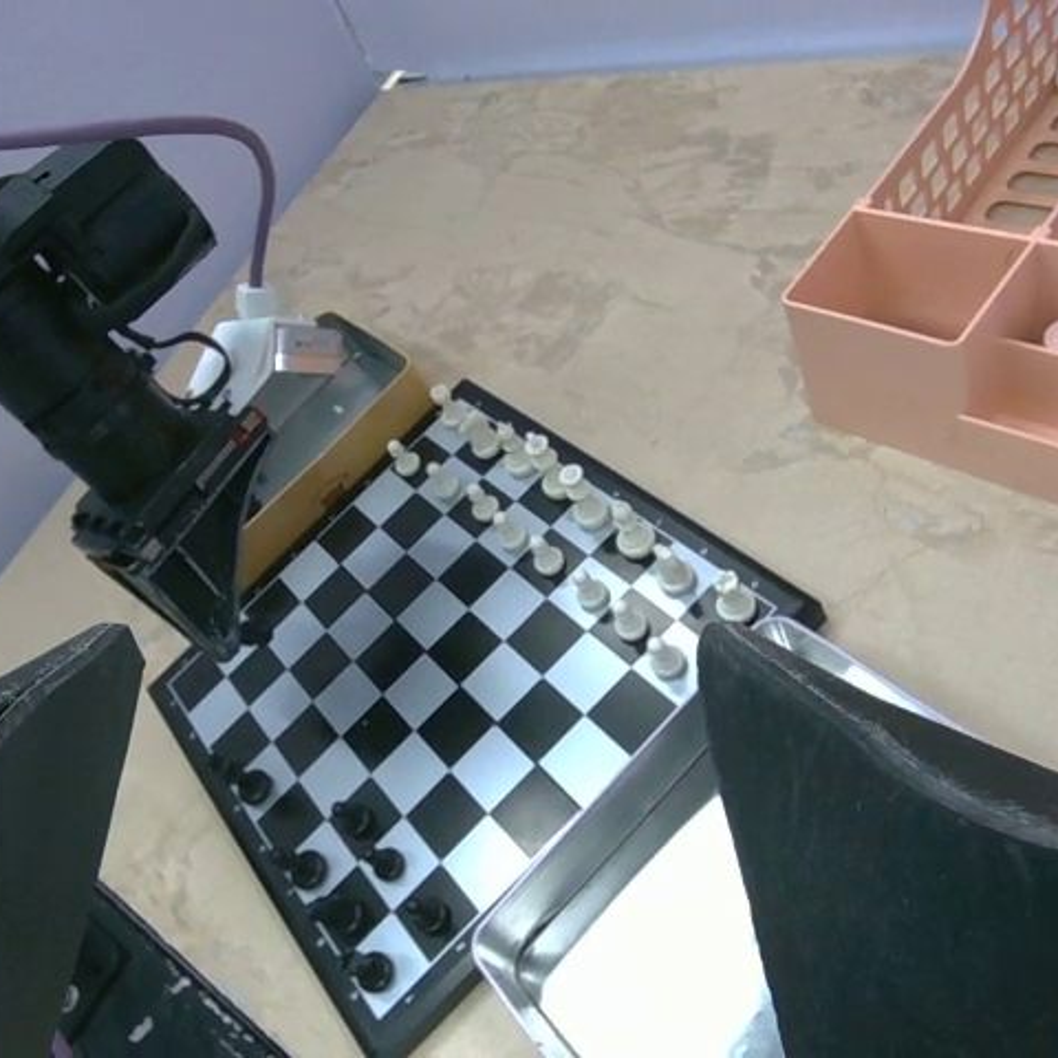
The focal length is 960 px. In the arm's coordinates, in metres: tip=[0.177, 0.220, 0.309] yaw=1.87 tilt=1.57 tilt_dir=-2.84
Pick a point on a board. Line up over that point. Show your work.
Board: at (437, 699)
Spot straight below the gripper: (776, 1019)
Offset right in the image ≈ -0.134 m
Offset up in the image ≈ 0.163 m
Image right, in the arm's axes = (cos(yaw), sin(yaw)) = (cos(1.87), sin(1.87)) = (-0.295, 0.956)
Image up, in the arm's axes = (-sin(yaw), cos(yaw)) = (-0.956, -0.295)
Move = offset right × image right + offset up × image up = -0.134 × (-0.295, 0.956) + 0.163 × (-0.956, -0.295) = (-0.116, -0.176) m
New position = tip + move = (0.177, 0.220) + (-0.116, -0.176) = (0.061, 0.044) m
Distance to move = √((-0.116)² + (-0.176)²) = 0.211 m
Lined up already (within 0.02 m)? 0.211 ≥ 0.02, so no
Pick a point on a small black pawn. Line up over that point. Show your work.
Small black pawn: at (371, 968)
Spot straight below the gripper: (776, 1019)
Offset right in the image ≈ -0.166 m
Offset up in the image ≈ 0.035 m
Image right, in the arm's axes = (cos(yaw), sin(yaw)) = (cos(1.87), sin(1.87)) = (-0.295, 0.956)
Image up, in the arm's axes = (-sin(yaw), cos(yaw)) = (-0.956, -0.295)
Move = offset right × image right + offset up × image up = -0.166 × (-0.295, 0.956) + 0.035 × (-0.956, -0.295) = (0.016, -0.169) m
New position = tip + move = (0.177, 0.220) + (0.016, -0.169) = (0.193, 0.051) m
Distance to move = √(0.016² + (-0.169)²) = 0.170 m
Lined up already (within 0.02 m)? 0.170 ≥ 0.02, so no
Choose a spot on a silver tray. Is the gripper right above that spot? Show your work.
Silver tray: at (574, 882)
Spot straight below the gripper: (776, 1019)
Offset right in the image ≈ -0.074 m
Offset up in the image ≈ 0.063 m
Image right, in the arm's axes = (cos(yaw), sin(yaw)) = (cos(1.87), sin(1.87)) = (-0.295, 0.956)
Image up, in the arm's axes = (-sin(yaw), cos(yaw)) = (-0.956, -0.295)
Move = offset right × image right + offset up × image up = -0.074 × (-0.295, 0.956) + 0.063 × (-0.956, -0.295) = (-0.038, -0.089) m
New position = tip + move = (0.177, 0.220) + (-0.038, -0.089) = (0.139, 0.131) m
Distance to move = √((-0.038)² + (-0.089)²) = 0.097 m
Lined up (within 0.02 m)? 0.097 ≥ 0.02, so no
